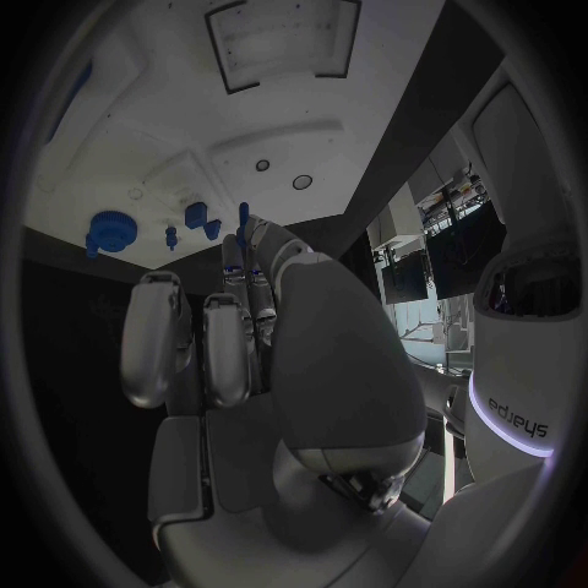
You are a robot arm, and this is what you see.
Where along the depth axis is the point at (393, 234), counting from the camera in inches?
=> 50.1 inches.
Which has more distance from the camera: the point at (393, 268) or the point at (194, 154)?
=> The point at (393, 268).
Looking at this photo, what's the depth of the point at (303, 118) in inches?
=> 3.9 inches.
